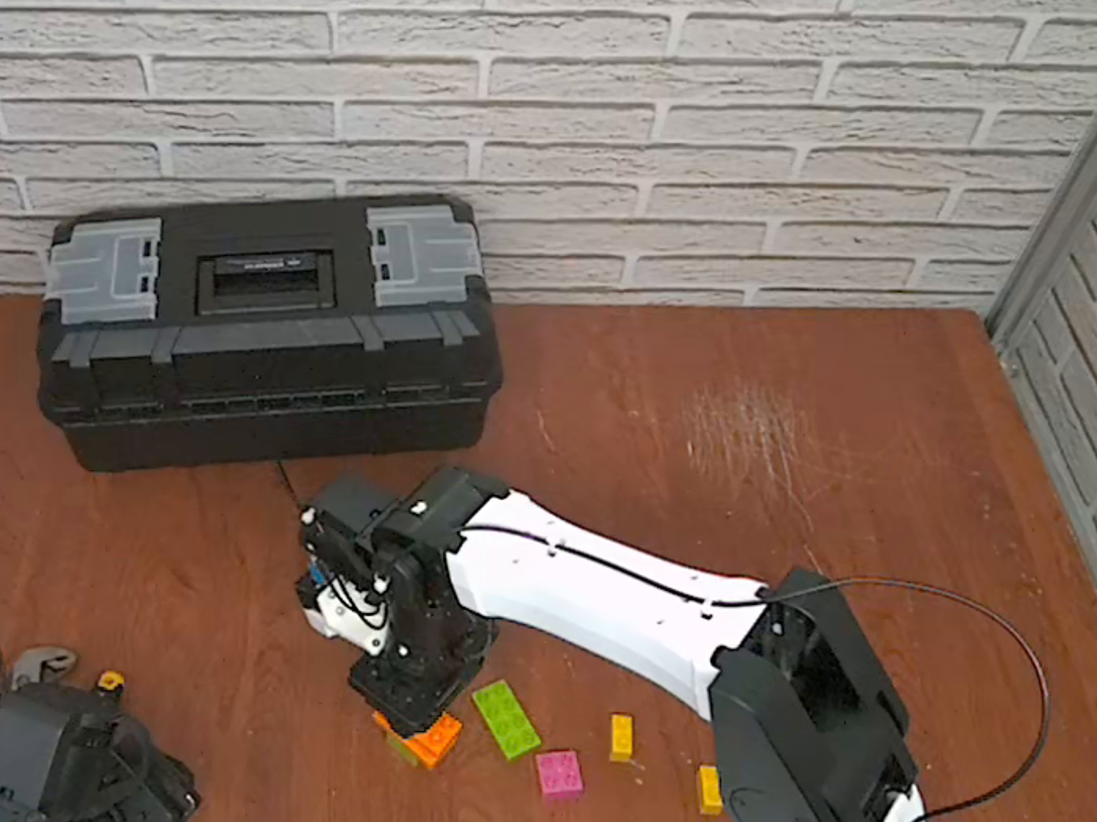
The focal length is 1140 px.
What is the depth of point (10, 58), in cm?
103.5
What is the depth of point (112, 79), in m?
1.049
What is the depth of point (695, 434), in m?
1.136
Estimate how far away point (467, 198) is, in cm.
114.5
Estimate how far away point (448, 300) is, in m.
0.999
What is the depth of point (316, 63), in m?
1.037
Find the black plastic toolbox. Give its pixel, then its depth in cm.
(252, 337), 97.9 cm
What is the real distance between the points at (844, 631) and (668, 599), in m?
0.088
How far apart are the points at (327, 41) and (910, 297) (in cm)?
69.9
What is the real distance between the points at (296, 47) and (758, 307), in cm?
58.3
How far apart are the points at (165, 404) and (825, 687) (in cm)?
61.8
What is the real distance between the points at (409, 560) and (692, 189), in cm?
63.6
